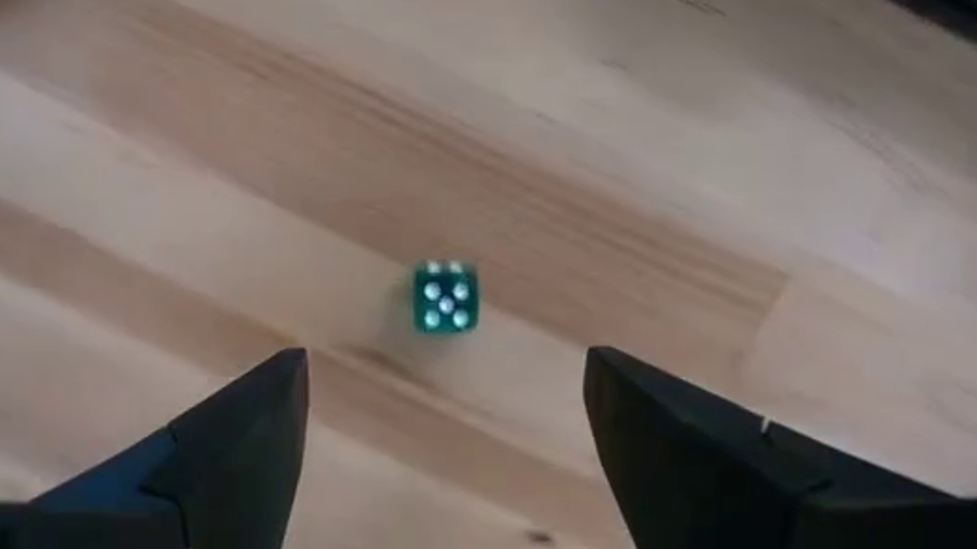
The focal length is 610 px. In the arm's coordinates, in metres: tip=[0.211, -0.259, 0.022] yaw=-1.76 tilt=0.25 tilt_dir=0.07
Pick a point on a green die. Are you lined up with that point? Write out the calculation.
Green die: pixel (443, 299)
Where the gripper would land: (453, 325)
Error right in the picture ≈ -0.002 m
Error up in the picture ≈ 0.006 m
Picture right, in the arm's axes = (cos(yaw), sin(yaw)) = (cos(-1.76), sin(-1.76)) = (-0.188, -0.982)
Picture up, in the arm's axes = (-sin(yaw), cos(yaw)) = (0.982, -0.188)
Move = error right × picture right + error up × picture up = -0.002 × (-0.188, -0.982) + 0.006 × (0.982, -0.188) = (0.006, 0.001) m
Goal = tip + move = (0.211, -0.259) + (0.006, 0.001) = (0.217, -0.258) m
Distance to move = √(0.006² + 0.001²) = 0.006 m
Lined up (within 0.02 m)? 0.006 < 0.02, so yes
